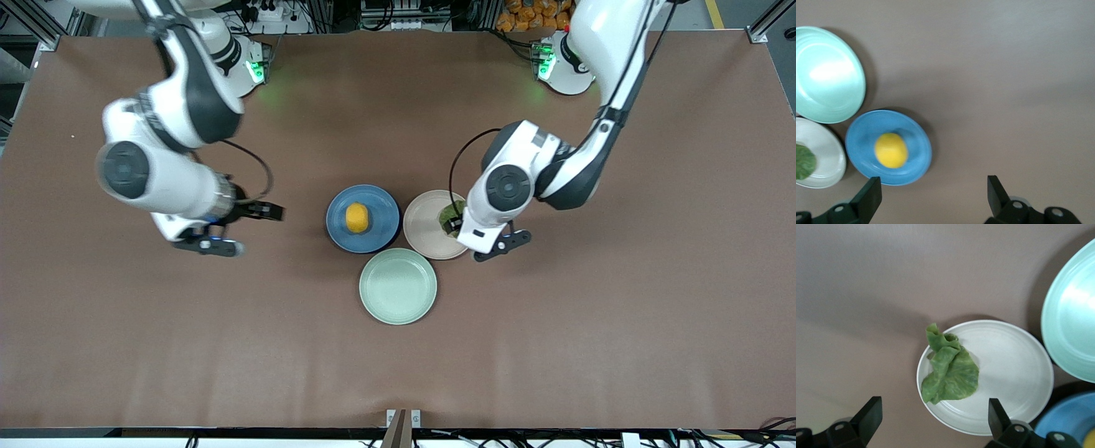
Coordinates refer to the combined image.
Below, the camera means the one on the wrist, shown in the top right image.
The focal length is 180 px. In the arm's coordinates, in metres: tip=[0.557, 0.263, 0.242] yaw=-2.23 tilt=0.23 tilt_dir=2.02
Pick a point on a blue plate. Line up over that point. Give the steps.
Blue plate: at (859, 140)
Going straight down, the gripper lands at: (951, 105)
Error right in the picture ~ -0.218 m
Error up in the picture ~ -0.087 m
Picture right, in the arm's axes = (cos(yaw), sin(yaw)) = (cos(-2.23), sin(-2.23)) = (-0.612, -0.790)
Picture up, in the arm's axes = (-sin(yaw), cos(yaw)) = (0.790, -0.612)
Move = error right * picture right + error up * picture up = -0.218 * (-0.612, -0.790) + (-0.087) * (0.790, -0.612) = (0.065, 0.225) m
Target = tip + move = (0.557, 0.263) + (0.065, 0.225) = (0.622, 0.488) m
Distance to move = sqrt(0.065**2 + 0.225**2) = 0.234 m
Lined up before the move (within 0.02 m)? 0.234 >= 0.02, so no
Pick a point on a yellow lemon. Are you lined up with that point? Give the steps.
Yellow lemon: at (890, 149)
Going straight down, the gripper lands at: (951, 105)
Error right in the picture ~ -0.122 m
Error up in the picture ~ -0.082 m
Picture right, in the arm's axes = (cos(yaw), sin(yaw)) = (cos(-2.23), sin(-2.23)) = (-0.612, -0.790)
Picture up, in the arm's axes = (-sin(yaw), cos(yaw)) = (0.790, -0.612)
Move = error right * picture right + error up * picture up = -0.122 * (-0.612, -0.790) + (-0.082) * (0.790, -0.612) = (0.010, 0.147) m
Target = tip + move = (0.557, 0.263) + (0.010, 0.147) = (0.567, 0.410) m
Distance to move = sqrt(0.010**2 + 0.147**2) = 0.147 m
Lined up (within 0.02 m)? 0.147 >= 0.02, so no
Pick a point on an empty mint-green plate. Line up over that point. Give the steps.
Empty mint-green plate: at (827, 74)
Going straight down, the gripper lands at: (951, 105)
Error right in the picture ~ -0.267 m
Error up in the picture ~ 0.066 m
Picture right, in the arm's axes = (cos(yaw), sin(yaw)) = (cos(-2.23), sin(-2.23)) = (-0.612, -0.790)
Picture up, in the arm's axes = (-sin(yaw), cos(yaw)) = (0.790, -0.612)
Move = error right * picture right + error up * picture up = -0.267 * (-0.612, -0.790) + 0.066 * (0.790, -0.612) = (0.216, 0.171) m
Target = tip + move = (0.557, 0.263) + (0.216, 0.171) = (0.773, 0.434) m
Distance to move = sqrt(0.216**2 + 0.171**2) = 0.275 m
Lined up before the move (within 0.02 m)? 0.275 >= 0.02, so no
